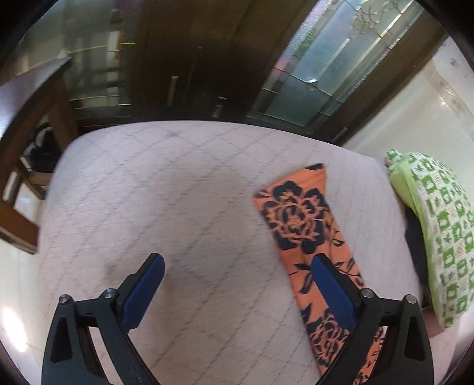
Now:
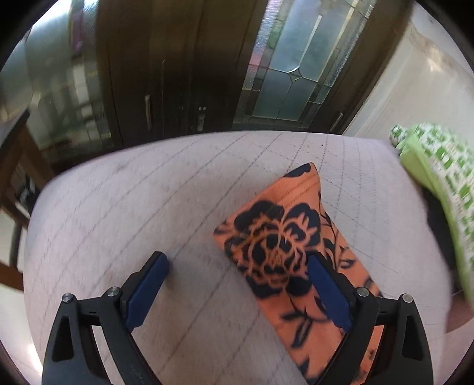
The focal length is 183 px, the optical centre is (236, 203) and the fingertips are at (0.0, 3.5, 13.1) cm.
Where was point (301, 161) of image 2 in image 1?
[312, 161]
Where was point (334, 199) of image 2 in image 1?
[333, 196]
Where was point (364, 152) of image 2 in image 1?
[361, 166]
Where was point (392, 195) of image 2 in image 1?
[379, 206]
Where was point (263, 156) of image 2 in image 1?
[285, 152]
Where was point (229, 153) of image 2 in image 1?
[260, 143]
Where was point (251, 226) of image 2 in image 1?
[281, 197]
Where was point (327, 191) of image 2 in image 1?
[328, 188]
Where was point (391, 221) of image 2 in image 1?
[374, 225]
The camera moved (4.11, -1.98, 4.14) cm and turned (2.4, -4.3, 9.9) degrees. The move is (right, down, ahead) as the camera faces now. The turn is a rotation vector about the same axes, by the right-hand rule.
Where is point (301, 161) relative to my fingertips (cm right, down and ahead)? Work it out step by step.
Match in image 1: (312, 161)
Lens distortion: too large to triangulate
Estimated depth ≈ 17.4 cm
Right of the camera ≈ 6.6 cm
Down from the camera ≈ -4.3 cm
From the fingertips = (right, down, depth) − fingertips = (6.6, -4.3, 17.4) − (0.0, 3.5, 13.1) = (6.6, -7.8, 4.3) cm
Between the fingers? no
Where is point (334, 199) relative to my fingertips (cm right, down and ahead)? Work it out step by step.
Match in image 1: (333, 196)
Lens distortion: too large to triangulate
Estimated depth ≈ 15.9 cm
Right of the camera ≈ 9.5 cm
Down from the camera ≈ -0.4 cm
From the fingertips = (right, down, depth) − fingertips = (9.5, -0.4, 15.9) − (0.0, 3.5, 13.1) = (9.5, -3.9, 2.8) cm
Between the fingers? no
